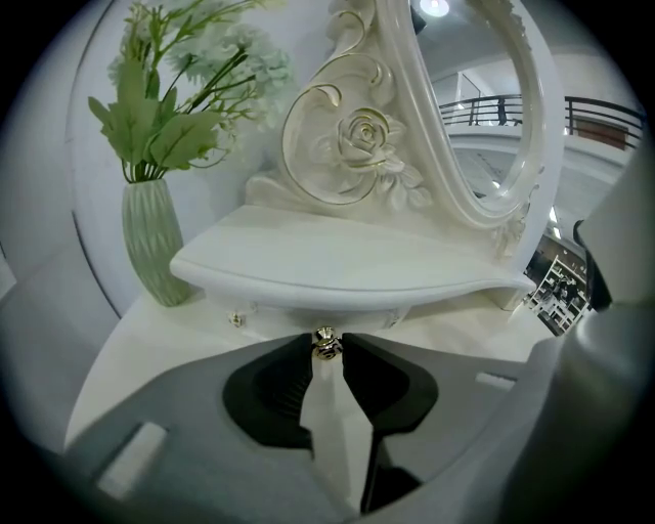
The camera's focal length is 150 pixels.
Q: How far is the small brass knob at pixel (325, 346) from me, looking through this camera?
1) 15.3 cm
2) 9.5 cm
A: 2) 9.5 cm
Q: How far is pixel (431, 298) from me, looking through this camera?
1) 9.6 cm
2) 16.7 cm
A: 1) 9.6 cm
Q: How far is pixel (388, 280) from me, looking through this camera?
1) 5.1 cm
2) 9.3 cm
3) 2.8 cm
A: 2) 9.3 cm
Q: How far is pixel (270, 172) from me, looking through this camera?
1) 15.2 cm
2) 7.3 cm
A: 1) 15.2 cm
Q: How far is pixel (320, 256) from me, looking through this camera?
1) 10.1 cm
2) 48.3 cm
3) 22.1 cm
A: 1) 10.1 cm
Q: How far is pixel (347, 310) from me, looking through this camera?
1) 4.5 cm
2) 24.4 cm
3) 7.9 cm
4) 13.9 cm
A: 3) 7.9 cm
Q: Report the depth value at pixel (441, 143).
1) 14.4 cm
2) 29.2 cm
A: 1) 14.4 cm
Q: For this image, is pixel (259, 136) less than 7 cm away from the camera?
1) No
2) Yes
A: 1) No
